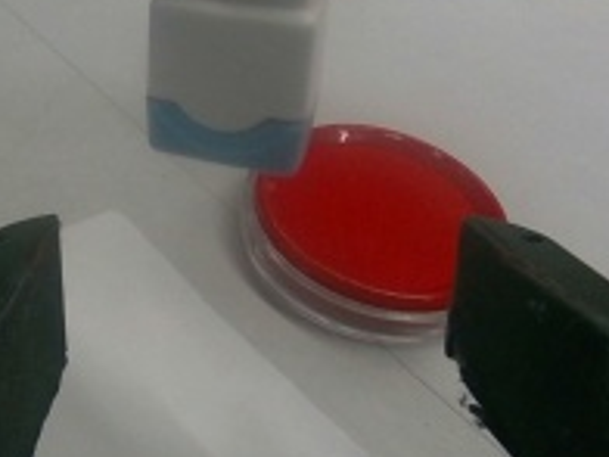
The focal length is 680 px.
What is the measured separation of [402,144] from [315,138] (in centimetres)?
2.8

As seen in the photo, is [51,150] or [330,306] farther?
[51,150]

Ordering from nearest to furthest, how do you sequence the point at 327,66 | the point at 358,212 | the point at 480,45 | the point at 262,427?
the point at 262,427
the point at 358,212
the point at 327,66
the point at 480,45

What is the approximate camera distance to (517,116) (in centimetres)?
28.5

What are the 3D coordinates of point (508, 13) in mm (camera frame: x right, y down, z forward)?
(99, -107, 354)

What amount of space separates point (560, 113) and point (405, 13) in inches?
3.46

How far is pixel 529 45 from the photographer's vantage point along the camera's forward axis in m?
0.332

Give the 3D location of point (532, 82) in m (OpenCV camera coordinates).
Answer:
(0.096, -0.063, 0.307)

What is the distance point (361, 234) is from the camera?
0.195 metres

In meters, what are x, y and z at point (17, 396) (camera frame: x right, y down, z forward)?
(-0.033, 0.019, 0.073)

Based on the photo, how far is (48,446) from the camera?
0.142 m

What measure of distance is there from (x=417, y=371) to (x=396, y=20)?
198mm

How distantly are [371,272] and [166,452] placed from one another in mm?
71

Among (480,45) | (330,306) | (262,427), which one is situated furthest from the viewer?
(480,45)

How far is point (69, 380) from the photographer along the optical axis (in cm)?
15.5

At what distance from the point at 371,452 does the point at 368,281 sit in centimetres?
4.3

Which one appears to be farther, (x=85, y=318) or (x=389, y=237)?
(x=389, y=237)

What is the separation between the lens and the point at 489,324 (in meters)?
0.095

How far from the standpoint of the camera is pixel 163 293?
18.0 cm

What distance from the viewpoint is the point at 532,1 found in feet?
1.212

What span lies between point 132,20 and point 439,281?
176 mm

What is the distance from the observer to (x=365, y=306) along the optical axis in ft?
0.589

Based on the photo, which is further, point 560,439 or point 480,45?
point 480,45
